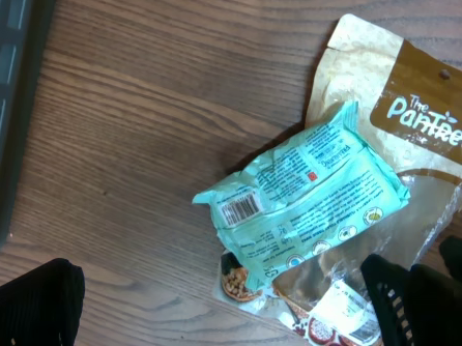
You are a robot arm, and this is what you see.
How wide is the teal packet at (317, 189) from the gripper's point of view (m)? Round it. 0.07 m
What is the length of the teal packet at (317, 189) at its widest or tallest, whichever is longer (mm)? 113 mm
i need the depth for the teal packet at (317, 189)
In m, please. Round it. 0.21 m
